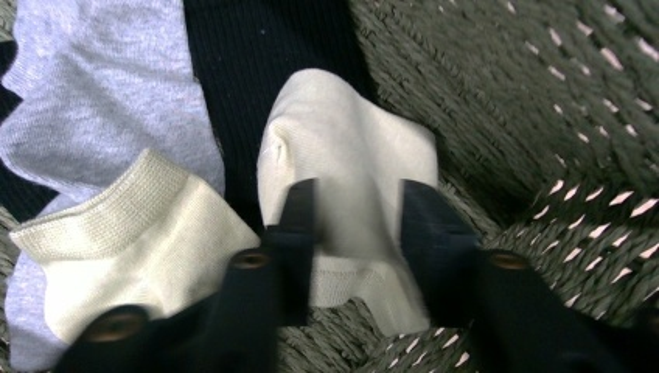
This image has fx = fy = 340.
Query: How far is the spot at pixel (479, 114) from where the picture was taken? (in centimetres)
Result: About 15.6 centimetres.
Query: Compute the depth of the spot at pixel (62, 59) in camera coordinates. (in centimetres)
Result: About 12.9 centimetres.
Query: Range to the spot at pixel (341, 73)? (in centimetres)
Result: About 15.1 centimetres.
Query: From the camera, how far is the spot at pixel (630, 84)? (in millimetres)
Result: About 85 millimetres.
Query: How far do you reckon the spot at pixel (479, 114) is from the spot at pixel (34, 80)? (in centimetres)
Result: About 18.9 centimetres.
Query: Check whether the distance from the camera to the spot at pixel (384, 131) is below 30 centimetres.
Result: Yes.
